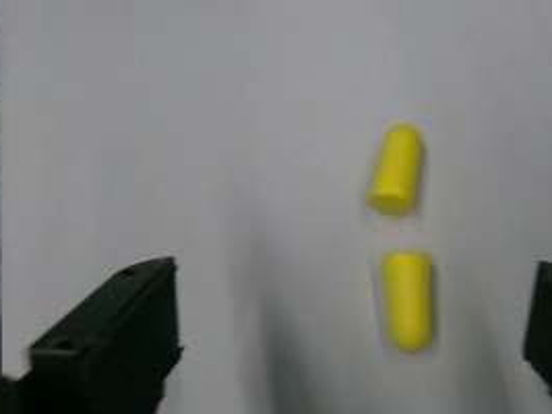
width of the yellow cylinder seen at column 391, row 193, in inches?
About 0.4 in, judging by the image.
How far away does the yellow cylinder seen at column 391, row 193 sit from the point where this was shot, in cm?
Estimated at 11.8 cm.
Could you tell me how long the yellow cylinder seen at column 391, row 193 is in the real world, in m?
Around 0.025 m long.
